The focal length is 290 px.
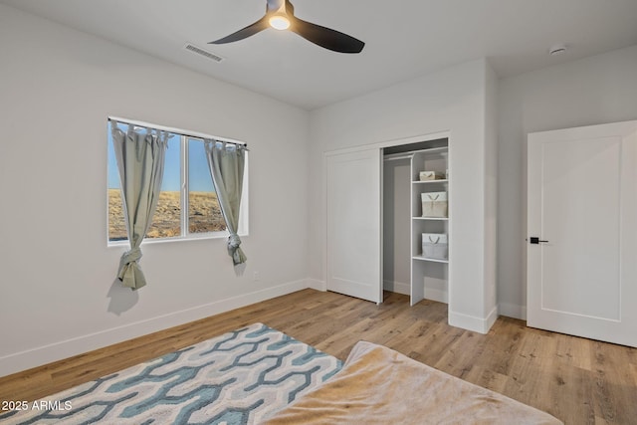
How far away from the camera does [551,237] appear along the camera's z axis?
3.05m

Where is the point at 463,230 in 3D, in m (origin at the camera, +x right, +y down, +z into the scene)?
(1.57, 0.19, 3.18)

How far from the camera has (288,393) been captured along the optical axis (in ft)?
6.58

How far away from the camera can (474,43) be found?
9.09 feet

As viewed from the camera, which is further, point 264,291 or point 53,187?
point 264,291

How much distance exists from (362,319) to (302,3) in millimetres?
3124

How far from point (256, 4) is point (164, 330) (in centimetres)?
316

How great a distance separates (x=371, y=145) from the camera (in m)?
3.98

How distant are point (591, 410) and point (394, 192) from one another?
306cm

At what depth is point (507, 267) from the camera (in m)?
3.49

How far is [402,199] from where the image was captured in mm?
4352

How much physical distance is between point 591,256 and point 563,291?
0.43m

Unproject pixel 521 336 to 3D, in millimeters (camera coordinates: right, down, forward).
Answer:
(2014, 1237, 2920)

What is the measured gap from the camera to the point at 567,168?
117 inches

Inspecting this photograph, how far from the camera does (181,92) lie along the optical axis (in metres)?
3.25

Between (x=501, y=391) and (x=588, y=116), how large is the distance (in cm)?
287

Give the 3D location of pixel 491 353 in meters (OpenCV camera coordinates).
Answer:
(1.52, 1.24, 2.59)

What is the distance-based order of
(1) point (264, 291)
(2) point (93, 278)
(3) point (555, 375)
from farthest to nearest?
1. (1) point (264, 291)
2. (2) point (93, 278)
3. (3) point (555, 375)

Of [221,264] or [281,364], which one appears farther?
[221,264]

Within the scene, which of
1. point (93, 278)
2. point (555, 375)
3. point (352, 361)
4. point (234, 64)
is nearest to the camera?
point (352, 361)

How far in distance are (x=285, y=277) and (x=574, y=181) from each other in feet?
11.8

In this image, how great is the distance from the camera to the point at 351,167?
422cm

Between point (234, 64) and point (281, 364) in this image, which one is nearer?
point (281, 364)
